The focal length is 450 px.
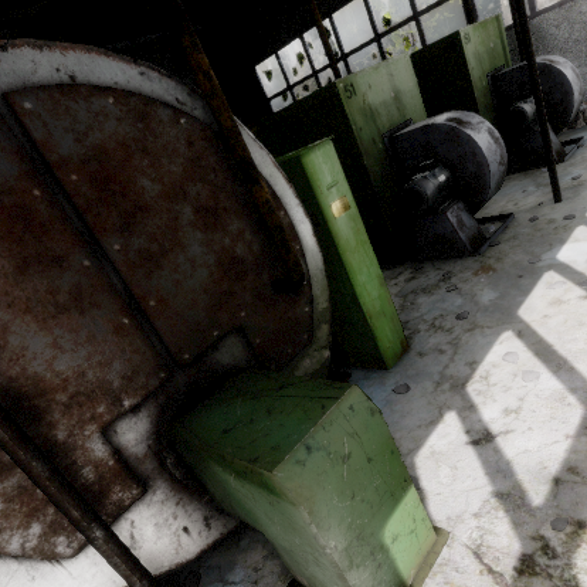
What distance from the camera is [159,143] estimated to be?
3.34m

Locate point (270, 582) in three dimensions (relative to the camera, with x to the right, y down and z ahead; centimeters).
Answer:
(-17, 211, 315)

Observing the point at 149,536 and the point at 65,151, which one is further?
the point at 149,536

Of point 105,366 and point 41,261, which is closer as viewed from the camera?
point 41,261

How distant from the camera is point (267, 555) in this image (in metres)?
3.38

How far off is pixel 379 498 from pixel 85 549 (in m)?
1.94

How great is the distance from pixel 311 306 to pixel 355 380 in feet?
4.49

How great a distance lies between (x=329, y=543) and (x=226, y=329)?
1.83 meters

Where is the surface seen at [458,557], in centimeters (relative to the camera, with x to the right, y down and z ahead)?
(105, 169, 267)

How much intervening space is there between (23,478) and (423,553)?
2.48 meters

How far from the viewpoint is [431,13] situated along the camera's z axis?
2294 cm

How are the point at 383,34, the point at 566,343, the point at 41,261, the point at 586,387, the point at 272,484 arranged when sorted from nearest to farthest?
the point at 272,484, the point at 41,261, the point at 586,387, the point at 566,343, the point at 383,34

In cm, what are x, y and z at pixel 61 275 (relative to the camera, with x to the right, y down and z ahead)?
(-140, -9, 290)

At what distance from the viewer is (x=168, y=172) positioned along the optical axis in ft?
11.0

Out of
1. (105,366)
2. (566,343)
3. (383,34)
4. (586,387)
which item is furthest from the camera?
(383,34)

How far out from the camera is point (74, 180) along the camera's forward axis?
117 inches

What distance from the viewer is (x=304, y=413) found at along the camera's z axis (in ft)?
8.24

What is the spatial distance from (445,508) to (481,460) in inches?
19.6

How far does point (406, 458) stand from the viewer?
143 inches

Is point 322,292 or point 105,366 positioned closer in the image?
point 105,366

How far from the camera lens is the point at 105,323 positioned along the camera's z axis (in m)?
3.04

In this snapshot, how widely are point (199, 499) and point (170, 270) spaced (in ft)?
5.75

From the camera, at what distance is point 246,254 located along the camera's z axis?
375cm
